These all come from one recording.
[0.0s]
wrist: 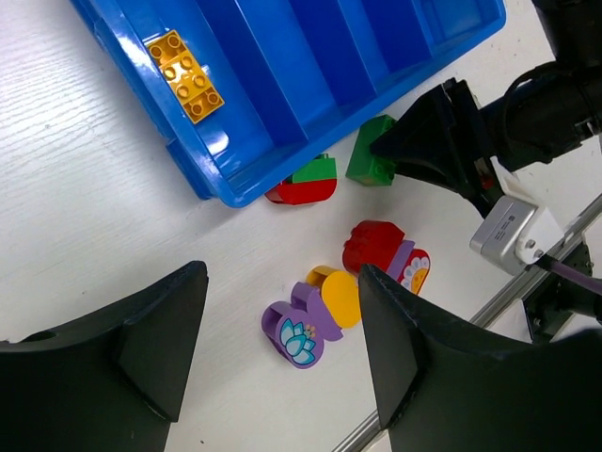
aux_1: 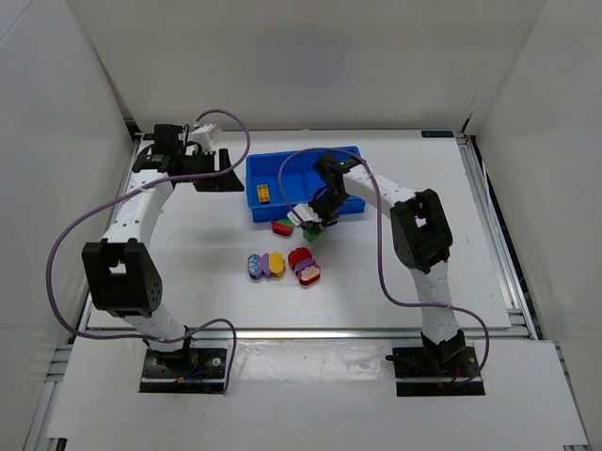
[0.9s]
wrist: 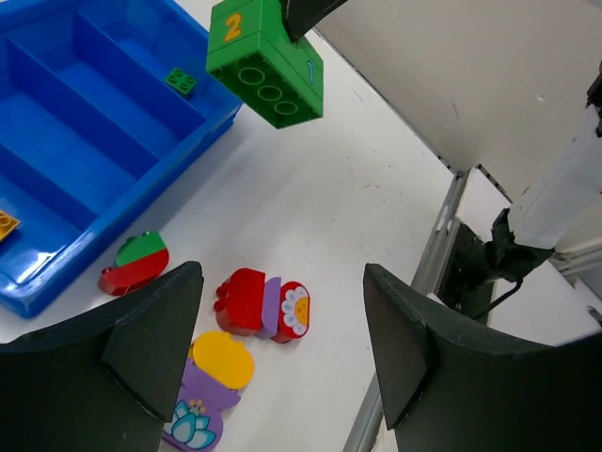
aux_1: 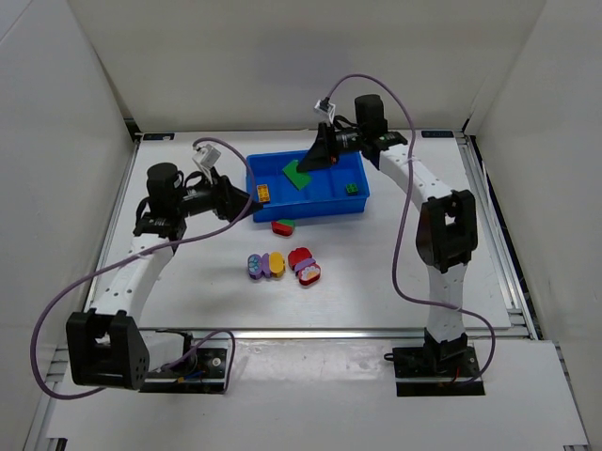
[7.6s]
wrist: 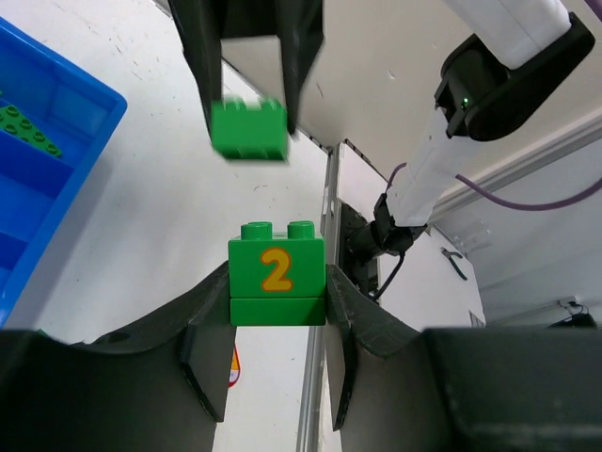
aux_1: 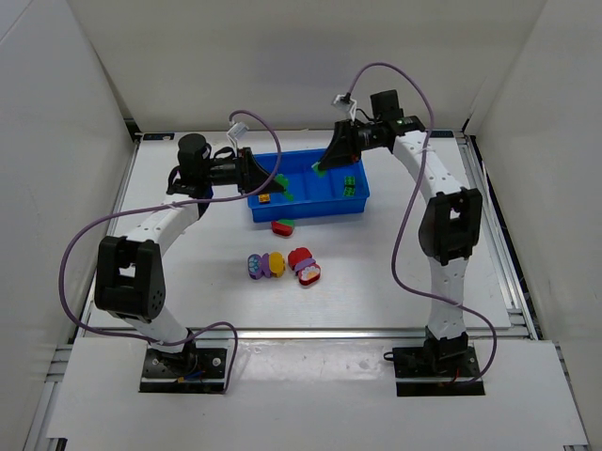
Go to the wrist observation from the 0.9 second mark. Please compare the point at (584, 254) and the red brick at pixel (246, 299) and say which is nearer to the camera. The red brick at pixel (246, 299).
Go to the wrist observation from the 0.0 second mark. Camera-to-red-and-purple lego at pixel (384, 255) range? ~385 millimeters.
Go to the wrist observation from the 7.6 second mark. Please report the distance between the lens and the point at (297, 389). ~465 millimeters.
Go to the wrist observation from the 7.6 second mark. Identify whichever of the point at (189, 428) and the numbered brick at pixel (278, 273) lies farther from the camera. The numbered brick at pixel (278, 273).
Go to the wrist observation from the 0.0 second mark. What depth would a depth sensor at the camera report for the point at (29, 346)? ~66 millimeters.
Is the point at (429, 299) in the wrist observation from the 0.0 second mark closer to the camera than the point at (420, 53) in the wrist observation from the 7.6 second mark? Yes.
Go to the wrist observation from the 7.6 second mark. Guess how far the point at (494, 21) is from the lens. ~301 millimeters.
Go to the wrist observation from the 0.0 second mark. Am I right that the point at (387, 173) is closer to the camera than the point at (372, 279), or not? No.
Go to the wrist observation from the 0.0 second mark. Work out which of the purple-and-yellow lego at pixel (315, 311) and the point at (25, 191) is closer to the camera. The point at (25, 191).
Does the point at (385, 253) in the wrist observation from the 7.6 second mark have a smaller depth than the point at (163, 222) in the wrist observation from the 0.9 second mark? No.
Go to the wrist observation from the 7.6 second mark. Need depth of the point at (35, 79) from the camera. ~348 millimeters.
